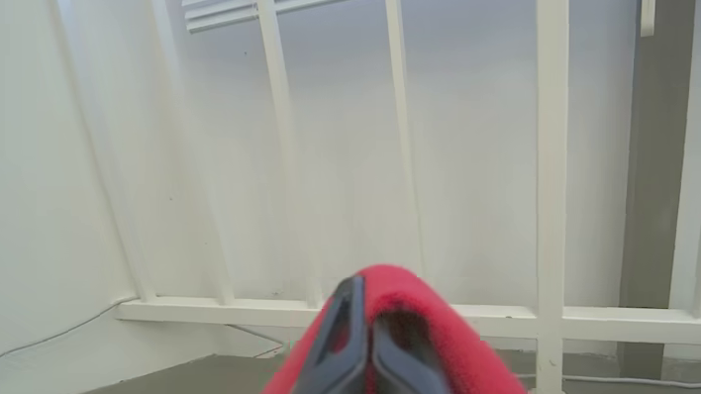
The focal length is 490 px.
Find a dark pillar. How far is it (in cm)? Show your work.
Pixel: (656, 193)
Endpoints: (632, 99), (687, 103)
Size in the image = sqrt((687 - 632)^2 + (103 - 99)^2) = 55 px
Physical size ≈ 8.3 cm
Depth = focal length * physical size / size in the image = 490 * 8.3 / 55 = 73.9 cm
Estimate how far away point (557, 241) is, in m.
0.699
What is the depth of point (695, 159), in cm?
78.0
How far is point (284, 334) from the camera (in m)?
1.119
